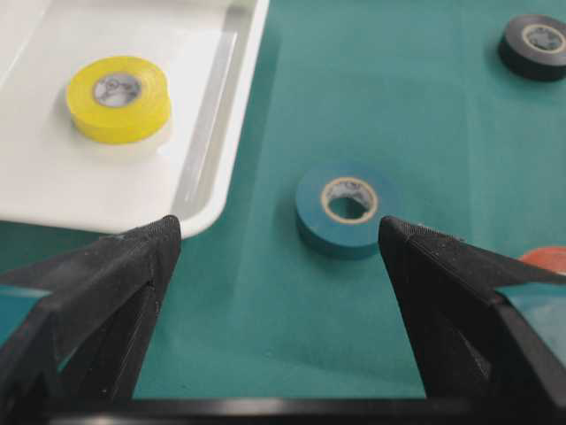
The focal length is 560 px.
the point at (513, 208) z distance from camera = 16 in
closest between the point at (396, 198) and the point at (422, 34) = the point at (396, 198)
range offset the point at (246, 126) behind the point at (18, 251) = 3 in
